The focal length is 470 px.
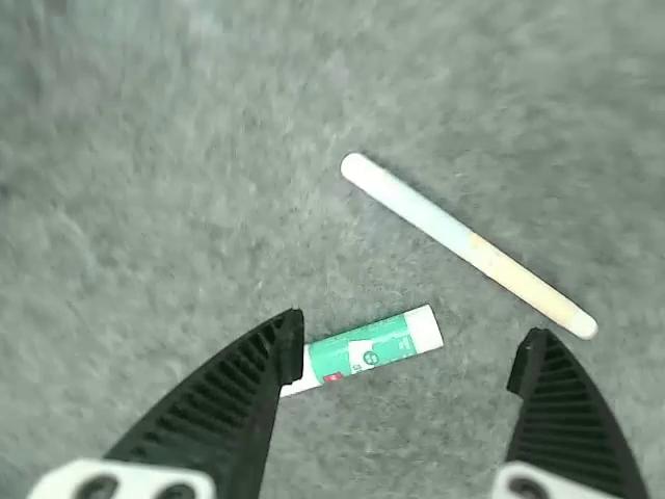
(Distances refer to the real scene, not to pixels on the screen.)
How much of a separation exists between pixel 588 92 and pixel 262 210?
0.495 ft

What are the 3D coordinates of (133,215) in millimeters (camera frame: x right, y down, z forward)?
(-93, -15, 209)

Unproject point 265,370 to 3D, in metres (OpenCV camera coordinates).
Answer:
(-0.017, 0.027, 0.106)

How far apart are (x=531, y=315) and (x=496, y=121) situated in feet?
0.321

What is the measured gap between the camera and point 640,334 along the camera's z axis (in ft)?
0.794

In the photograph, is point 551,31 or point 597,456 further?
point 551,31

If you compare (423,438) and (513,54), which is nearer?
(513,54)

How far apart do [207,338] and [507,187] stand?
159 millimetres

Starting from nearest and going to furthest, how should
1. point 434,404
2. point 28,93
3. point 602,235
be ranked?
point 28,93
point 602,235
point 434,404

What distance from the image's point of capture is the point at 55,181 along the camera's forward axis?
0.202 meters

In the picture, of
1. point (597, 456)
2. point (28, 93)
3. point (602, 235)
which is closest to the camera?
point (597, 456)

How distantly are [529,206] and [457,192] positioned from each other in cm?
3.5

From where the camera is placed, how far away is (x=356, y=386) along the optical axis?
0.243 metres

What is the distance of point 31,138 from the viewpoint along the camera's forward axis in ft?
0.644

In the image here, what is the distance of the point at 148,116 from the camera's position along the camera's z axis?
0.196 m

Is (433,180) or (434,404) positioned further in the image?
(434,404)

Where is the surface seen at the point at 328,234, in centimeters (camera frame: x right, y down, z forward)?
(-0.6, -0.7, 21.6)

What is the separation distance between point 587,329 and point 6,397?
29.2cm

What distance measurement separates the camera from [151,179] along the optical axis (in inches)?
8.03

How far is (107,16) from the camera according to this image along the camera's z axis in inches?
7.24

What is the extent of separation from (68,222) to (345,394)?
0.155m

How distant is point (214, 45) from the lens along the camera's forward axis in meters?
0.189

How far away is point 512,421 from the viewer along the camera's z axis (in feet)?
0.840
